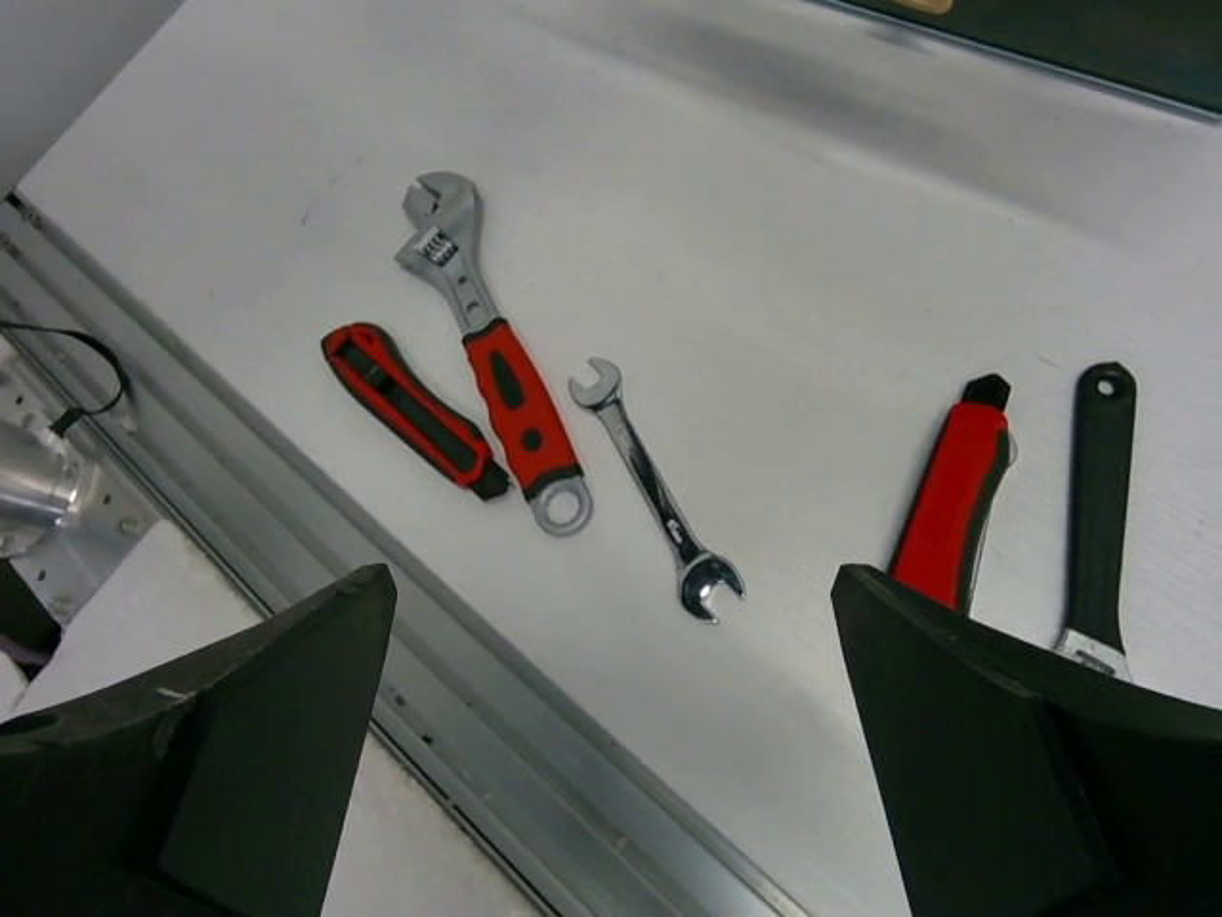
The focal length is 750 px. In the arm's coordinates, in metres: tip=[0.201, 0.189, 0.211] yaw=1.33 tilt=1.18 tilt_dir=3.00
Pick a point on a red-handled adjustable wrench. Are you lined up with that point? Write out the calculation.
Red-handled adjustable wrench: pixel (443, 205)
Going straight down, the gripper lands at: (731, 659)
Error right in the picture ≈ -0.157 m
Error up in the picture ≈ 0.271 m
Picture right, in the arm's axes = (cos(yaw), sin(yaw)) = (cos(1.33), sin(1.33)) = (0.238, 0.971)
Picture up, in the arm's axes = (-sin(yaw), cos(yaw)) = (-0.971, 0.238)
Move = error right · picture right + error up · picture up = -0.157 · (0.238, 0.971) + 0.271 · (-0.971, 0.238) = (-0.301, -0.088) m
Target = tip + move = (0.201, 0.189) + (-0.301, -0.088) = (-0.100, 0.101) m
Length of the move = √((-0.301)² + (-0.088)²) = 0.314 m
Lined up (within 0.02 m)? 0.314 ≥ 0.02, so no
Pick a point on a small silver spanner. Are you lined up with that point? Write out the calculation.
Small silver spanner: pixel (707, 572)
Going straight down, the gripper lands at: (731, 659)
Error right in the picture ≈ -0.009 m
Error up in the picture ≈ 0.042 m
Picture right, in the arm's axes = (cos(yaw), sin(yaw)) = (cos(1.33), sin(1.33)) = (0.238, 0.971)
Picture up, in the arm's axes = (-sin(yaw), cos(yaw)) = (-0.971, 0.238)
Move = error right · picture right + error up · picture up = -0.009 · (0.238, 0.971) + 0.042 · (-0.971, 0.238) = (-0.043, 0.001) m
Target = tip + move = (0.201, 0.189) + (-0.043, 0.001) = (0.158, 0.190) m
Length of the move = √((-0.043)² + 0.001²) = 0.043 m
Lined up (within 0.02 m)? 0.043 ≥ 0.02, so no
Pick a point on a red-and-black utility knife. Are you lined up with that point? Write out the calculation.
Red-and-black utility knife: pixel (363, 354)
Going straight down, the gripper lands at: (731, 659)
Error right in the picture ≈ -0.201 m
Error up in the picture ≈ 0.175 m
Picture right, in the arm's axes = (cos(yaw), sin(yaw)) = (cos(1.33), sin(1.33)) = (0.238, 0.971)
Picture up, in the arm's axes = (-sin(yaw), cos(yaw)) = (-0.971, 0.238)
Move = error right · picture right + error up · picture up = -0.201 · (0.238, 0.971) + 0.175 · (-0.971, 0.238) = (-0.218, -0.154) m
Target = tip + move = (0.201, 0.189) + (-0.218, -0.154) = (-0.017, 0.035) m
Length of the move = √((-0.218)² + (-0.154)²) = 0.267 m
Lined up (within 0.02 m)? 0.267 ≥ 0.02, so no
